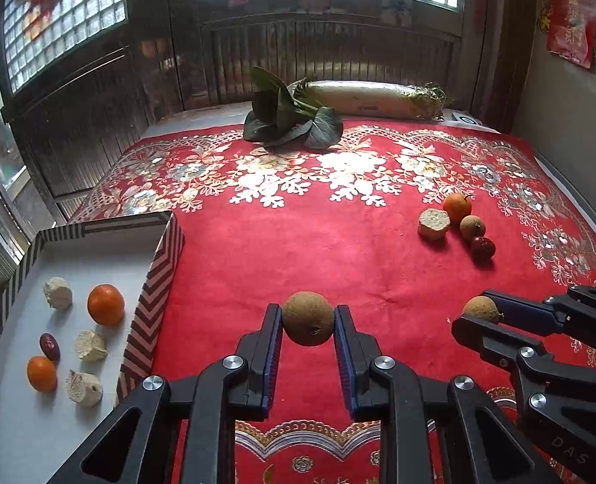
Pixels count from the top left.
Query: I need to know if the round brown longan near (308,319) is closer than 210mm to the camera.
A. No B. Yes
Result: B
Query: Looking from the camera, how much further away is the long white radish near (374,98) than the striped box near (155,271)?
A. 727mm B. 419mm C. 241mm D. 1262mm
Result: C
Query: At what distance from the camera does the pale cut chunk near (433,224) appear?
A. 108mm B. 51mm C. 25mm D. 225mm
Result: D
